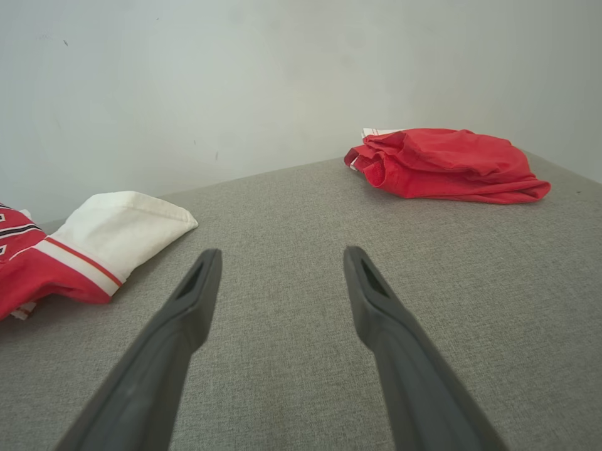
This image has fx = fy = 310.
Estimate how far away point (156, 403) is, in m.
0.061
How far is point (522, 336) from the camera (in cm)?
17.4
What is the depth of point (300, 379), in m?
0.176
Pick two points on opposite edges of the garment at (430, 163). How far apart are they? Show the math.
Real size ≈ 19.3 cm
Edge pixels: (345, 158), (529, 170)
Size in pixels = √((529 − 345)² + (170 − 158)²) = 184 px
